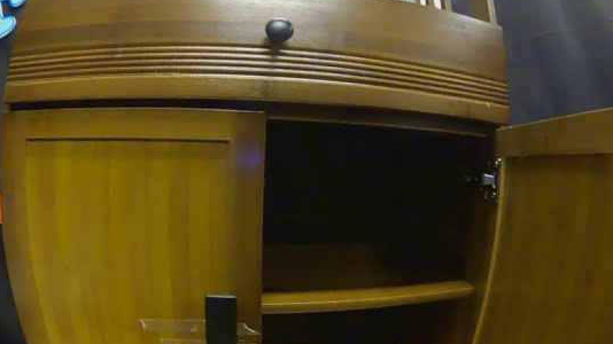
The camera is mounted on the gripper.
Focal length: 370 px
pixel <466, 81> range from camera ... 35.9 centimetres
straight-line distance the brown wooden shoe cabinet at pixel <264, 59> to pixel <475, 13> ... 30.8 centimetres
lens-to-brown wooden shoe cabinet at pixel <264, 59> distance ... 31.8 centimetres
